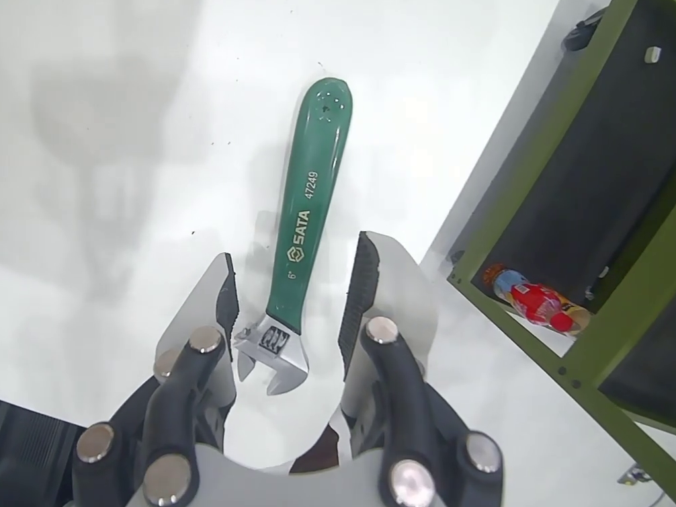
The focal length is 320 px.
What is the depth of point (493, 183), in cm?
73.8
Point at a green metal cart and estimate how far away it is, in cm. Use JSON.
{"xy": [617, 187], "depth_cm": 63.4}
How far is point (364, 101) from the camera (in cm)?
13.3
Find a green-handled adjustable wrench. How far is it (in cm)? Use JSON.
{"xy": [310, 202], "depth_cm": 13.4}
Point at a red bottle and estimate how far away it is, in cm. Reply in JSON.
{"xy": [535, 304], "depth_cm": 56.6}
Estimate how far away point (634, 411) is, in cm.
41.4
